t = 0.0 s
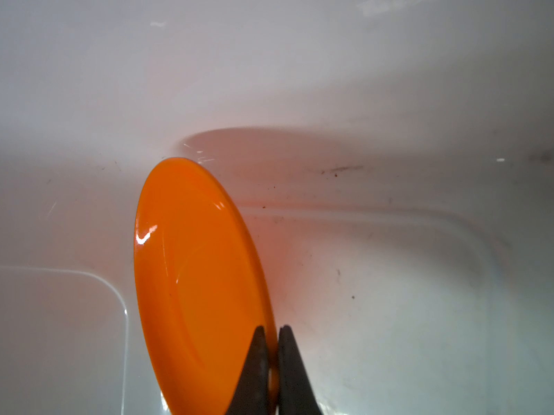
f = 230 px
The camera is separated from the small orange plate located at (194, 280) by 14 centimeters.
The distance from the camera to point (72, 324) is 16 centimeters.
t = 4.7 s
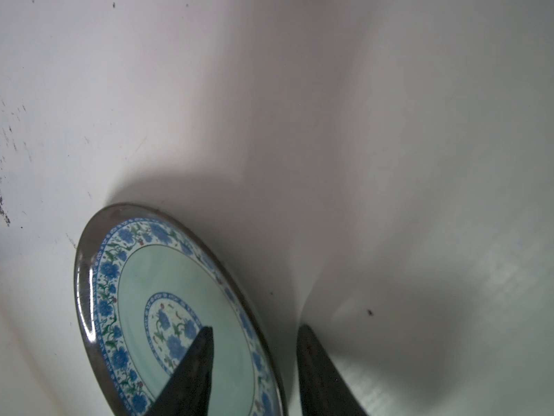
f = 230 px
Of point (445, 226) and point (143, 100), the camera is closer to point (445, 226).
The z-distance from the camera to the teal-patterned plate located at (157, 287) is 12 centimeters.
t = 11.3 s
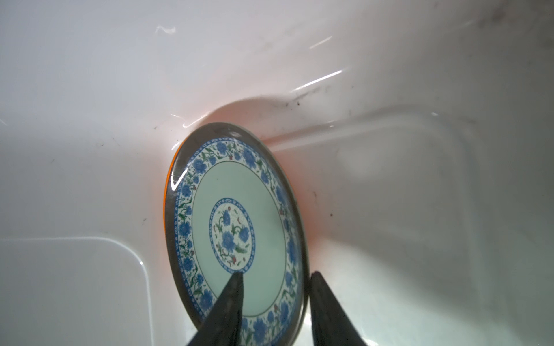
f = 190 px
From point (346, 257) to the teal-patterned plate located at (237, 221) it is 7 centimeters.
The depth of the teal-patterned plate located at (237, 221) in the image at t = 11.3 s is 13 centimeters.
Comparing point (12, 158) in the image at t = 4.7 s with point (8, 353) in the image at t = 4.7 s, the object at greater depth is point (8, 353) in the image at t = 4.7 s.
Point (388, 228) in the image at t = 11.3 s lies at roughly 10 centimeters from the camera.
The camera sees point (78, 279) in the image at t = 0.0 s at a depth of 17 centimeters.
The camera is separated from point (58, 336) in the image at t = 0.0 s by 16 centimeters.
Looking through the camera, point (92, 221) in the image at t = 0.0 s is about 17 centimeters away.
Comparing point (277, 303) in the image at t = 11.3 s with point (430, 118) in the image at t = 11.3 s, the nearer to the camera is point (430, 118) in the image at t = 11.3 s.
